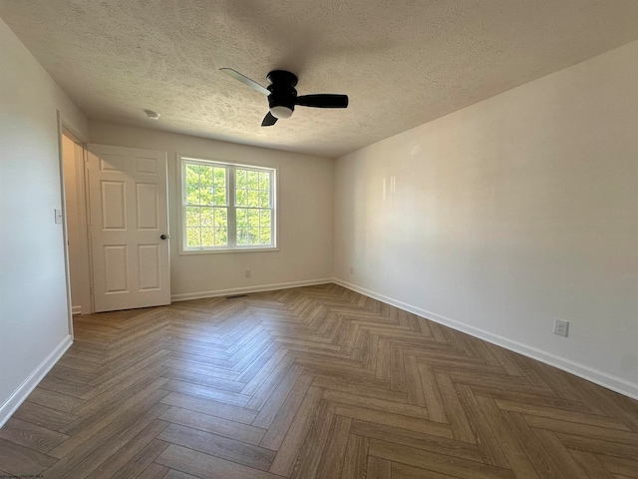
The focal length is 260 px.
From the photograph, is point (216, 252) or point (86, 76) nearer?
point (86, 76)

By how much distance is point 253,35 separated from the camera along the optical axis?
68.2 inches

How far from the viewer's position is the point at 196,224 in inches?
156

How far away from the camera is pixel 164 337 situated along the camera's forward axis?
8.61 ft

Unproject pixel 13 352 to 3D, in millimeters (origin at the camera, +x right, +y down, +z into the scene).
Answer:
(-1942, 719, 1658)

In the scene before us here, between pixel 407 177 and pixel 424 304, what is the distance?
1678 mm

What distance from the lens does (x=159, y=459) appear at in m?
1.30

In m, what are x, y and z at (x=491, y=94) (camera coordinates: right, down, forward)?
(1.66, -1.39, 2.50)

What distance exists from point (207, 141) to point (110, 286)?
236 centimetres

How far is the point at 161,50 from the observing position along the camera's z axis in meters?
1.88

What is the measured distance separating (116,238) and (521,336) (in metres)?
4.61

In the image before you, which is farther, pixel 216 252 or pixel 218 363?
pixel 216 252

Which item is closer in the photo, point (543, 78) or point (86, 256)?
point (543, 78)

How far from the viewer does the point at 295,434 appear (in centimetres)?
147

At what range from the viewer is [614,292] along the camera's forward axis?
1.89 m

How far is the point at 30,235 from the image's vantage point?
6.14ft

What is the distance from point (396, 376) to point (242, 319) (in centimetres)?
188

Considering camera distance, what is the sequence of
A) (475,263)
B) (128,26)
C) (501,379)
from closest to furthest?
(128,26)
(501,379)
(475,263)

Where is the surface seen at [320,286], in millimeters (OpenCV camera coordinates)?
(27, 865, 4766)

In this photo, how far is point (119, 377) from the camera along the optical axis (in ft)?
6.40

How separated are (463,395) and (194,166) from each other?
4.18 metres

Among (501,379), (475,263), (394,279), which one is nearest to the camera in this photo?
(501,379)

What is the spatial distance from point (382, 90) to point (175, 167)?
295 centimetres
